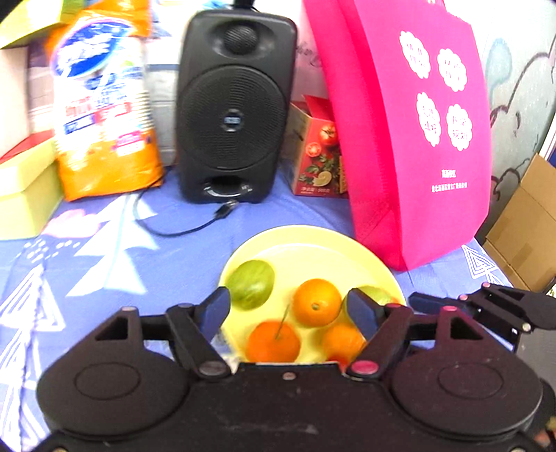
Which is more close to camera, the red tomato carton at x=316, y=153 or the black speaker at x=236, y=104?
the black speaker
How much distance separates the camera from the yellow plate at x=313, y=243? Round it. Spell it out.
twenty-nine centimetres
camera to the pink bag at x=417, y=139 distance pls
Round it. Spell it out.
twenty-six centimetres
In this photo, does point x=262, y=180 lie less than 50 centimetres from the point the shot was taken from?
yep
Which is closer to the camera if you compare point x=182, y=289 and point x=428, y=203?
point x=182, y=289
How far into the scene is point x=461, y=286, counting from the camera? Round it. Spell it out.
thirty centimetres
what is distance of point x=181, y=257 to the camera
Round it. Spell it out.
twenty-four centimetres
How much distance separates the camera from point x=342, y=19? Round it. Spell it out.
twenty-three centimetres
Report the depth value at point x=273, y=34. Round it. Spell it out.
twenty-one centimetres
